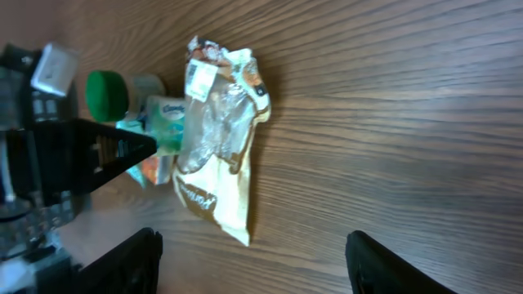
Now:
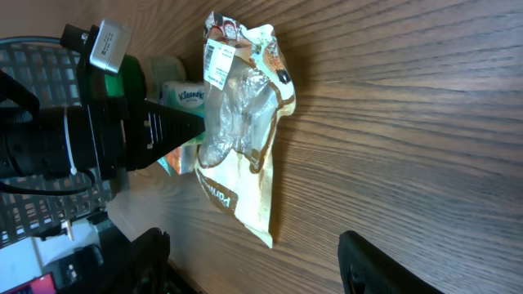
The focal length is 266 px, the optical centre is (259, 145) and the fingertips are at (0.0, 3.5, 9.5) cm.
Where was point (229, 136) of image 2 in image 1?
[210, 143]
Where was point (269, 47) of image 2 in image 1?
[247, 67]
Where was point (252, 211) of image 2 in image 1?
[230, 211]
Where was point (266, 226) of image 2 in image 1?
[244, 223]
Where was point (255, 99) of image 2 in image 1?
[235, 109]
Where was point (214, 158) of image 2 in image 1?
[195, 164]
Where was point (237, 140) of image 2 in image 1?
[218, 146]
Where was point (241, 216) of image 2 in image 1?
[220, 216]
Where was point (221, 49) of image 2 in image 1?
[203, 67]
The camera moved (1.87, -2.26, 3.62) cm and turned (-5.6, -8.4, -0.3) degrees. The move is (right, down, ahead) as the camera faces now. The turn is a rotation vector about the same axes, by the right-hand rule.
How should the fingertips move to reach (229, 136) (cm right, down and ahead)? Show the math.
Same point in image 1: (210, 143)
Lens distortion: small
With the camera's turn undone = (210, 143) rotated by (5.6, 8.4, 0.3) degrees = (249, 117)
Parallax in x = 249 - 229 = 20 px
Pixels from centre = 249 - 259 = -10 px
Depth = (focal length * move right - pixels from centre * move ahead) / parallax = (266 * 1.87 - (-10) * 3.62) / 20 = (497.42 - (-36.2)) / 20 = 533.62 / 20 = 26.7 cm
Right of the camera = (x - centre x) * depth / focal length = (229 - 259) * 26.7 / 266 = -3.0 cm
Down from the camera = (y - centre y) * depth / focal length = (136 - 145) * 26.7 / 266 = -0.9 cm
Offset = (right, down, depth) - fingertips = (-3.0, -0.9, 26.7) - (0.0, 3.5, 9.5) = (-3.0, -4.4, 17.2) cm
Is that point where the fingertips would close? no
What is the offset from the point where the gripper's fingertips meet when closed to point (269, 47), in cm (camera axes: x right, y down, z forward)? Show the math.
Same point in image 1: (247, 67)
Lens distortion: small
With the camera's turn undone = (247, 67) rotated by (5.6, 8.4, 0.3) degrees = (287, 37)
Parallax in x = 287 - 269 = 18 px
Pixels from centre = 287 - 259 = 28 px
Depth = (focal length * move right - pixels from centre * move ahead) / parallax = (266 * 1.87 - 28 * 3.62) / 18 = (497.42 - 101.36) / 18 = 396.06 / 18 = 22.0 cm
Right of the camera = (x - centre x) * depth / focal length = (269 - 259) * 22.0 / 266 = 0.8 cm
Down from the camera = (y - centre y) * depth / focal length = (47 - 145) * 22.0 / 266 = -8.1 cm
Offset = (right, down, depth) - fingertips = (0.8, -8.1, 22.0) - (0.0, 3.5, 9.5) = (0.8, -11.6, 12.5) cm
Is that point where the fingertips would close? no
